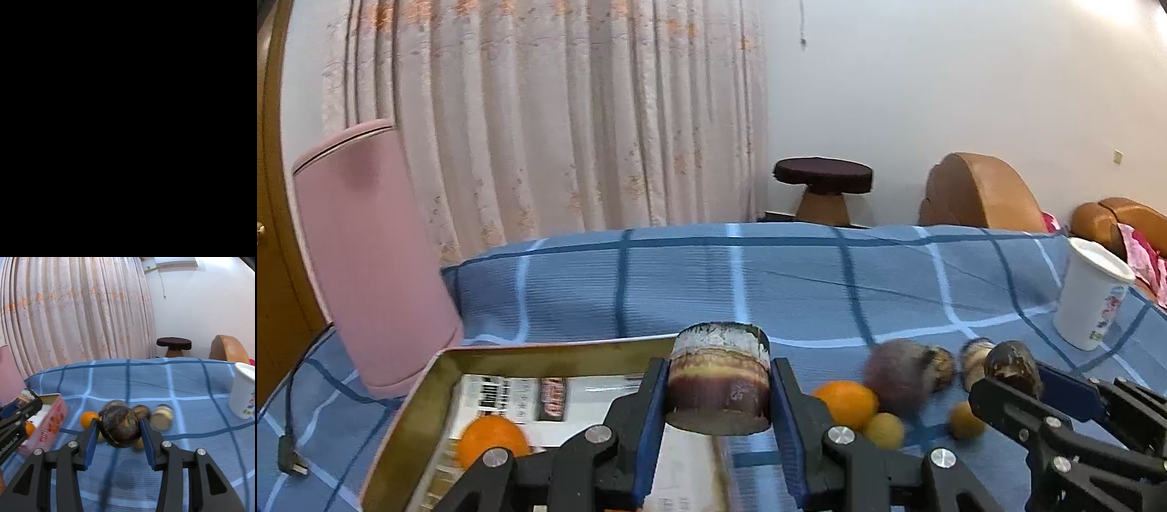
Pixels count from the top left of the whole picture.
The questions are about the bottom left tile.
[INFO] sensor-to-dark round fruit at (119, 429) distance: 9.9 cm
[INFO] the blue checked cloth at (191, 382) distance from lens: 27.0 cm
[INFO] spatial distance the blue checked cloth at (191, 382) to the dark round fruit at (119, 429): 24.1 cm
[INFO] camera proximity the surface at (107, 361) vs the surface at (156, 399): the surface at (156, 399)
[INFO] the surface at (163, 343) z distance from camera: 183.0 cm
